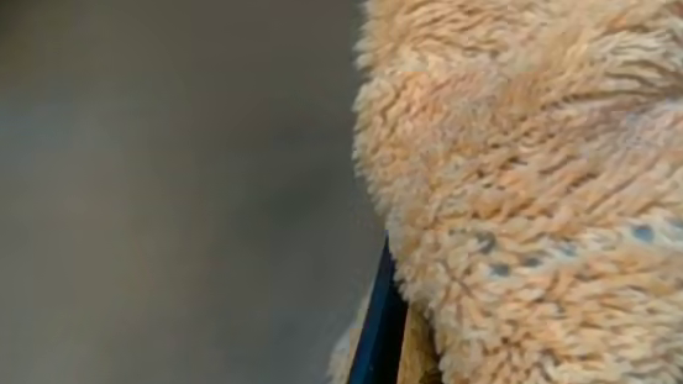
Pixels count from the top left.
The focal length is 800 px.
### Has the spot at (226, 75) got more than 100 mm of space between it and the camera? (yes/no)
yes

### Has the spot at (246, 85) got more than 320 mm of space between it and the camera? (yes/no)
no

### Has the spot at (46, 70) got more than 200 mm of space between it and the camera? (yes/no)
yes

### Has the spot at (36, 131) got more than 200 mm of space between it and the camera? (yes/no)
yes

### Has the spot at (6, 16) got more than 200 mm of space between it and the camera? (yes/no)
yes

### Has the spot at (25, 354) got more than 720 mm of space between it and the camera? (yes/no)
no

